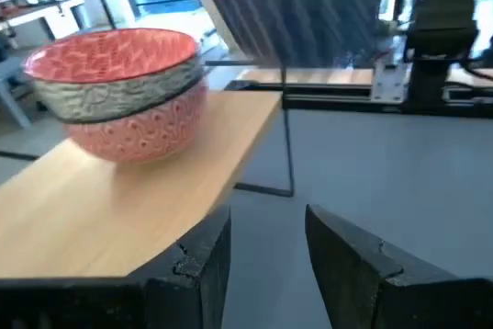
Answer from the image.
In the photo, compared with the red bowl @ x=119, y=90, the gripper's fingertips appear lower.
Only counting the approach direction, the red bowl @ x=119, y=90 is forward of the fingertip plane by 8.4 cm.
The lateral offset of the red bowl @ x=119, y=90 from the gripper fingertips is 8.3 cm to the left.
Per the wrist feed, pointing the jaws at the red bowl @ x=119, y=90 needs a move up.
